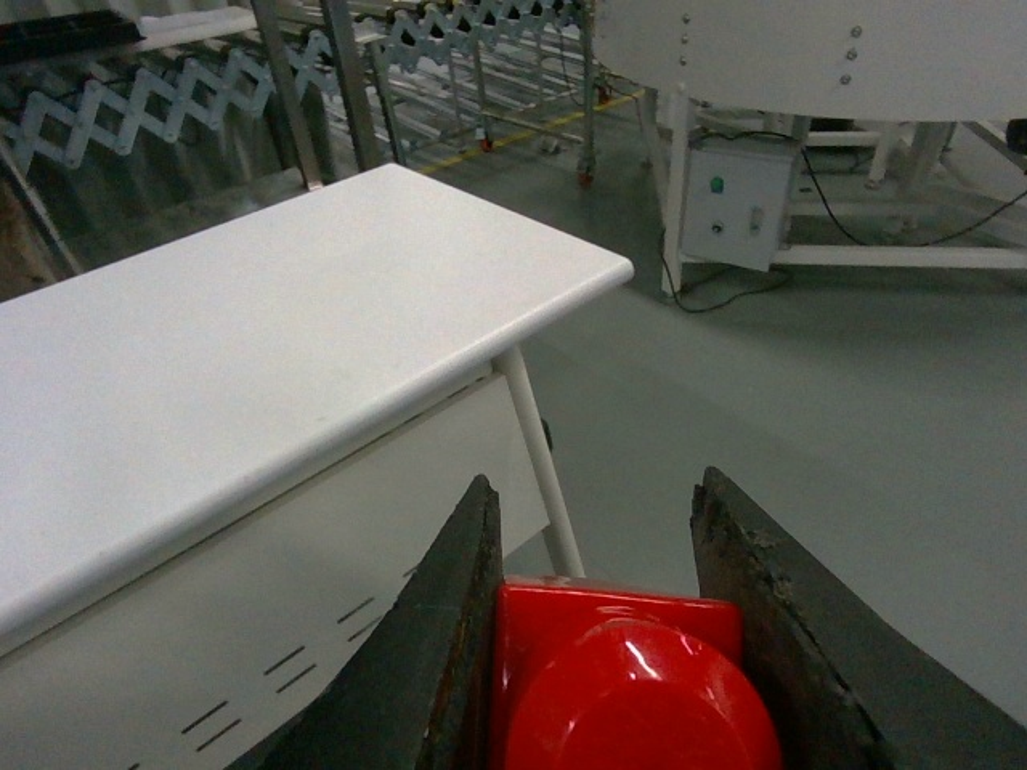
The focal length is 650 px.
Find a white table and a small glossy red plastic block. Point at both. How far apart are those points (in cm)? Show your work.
White table: at (241, 337), depth ≈ 65.0 cm
Small glossy red plastic block: at (625, 682), depth ≈ 6.6 cm
Difference across the image ≈ 30.5 cm
Depth difference = 65.0 - 6.6 = 58.4 cm
Distance = sqrt(difference across the image^2 + depth difference^2) = sqrt(30.5^2 + 58.4^2) = 65.9 cm
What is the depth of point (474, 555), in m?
0.080
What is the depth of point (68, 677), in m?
0.502
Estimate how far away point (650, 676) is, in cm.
6.6
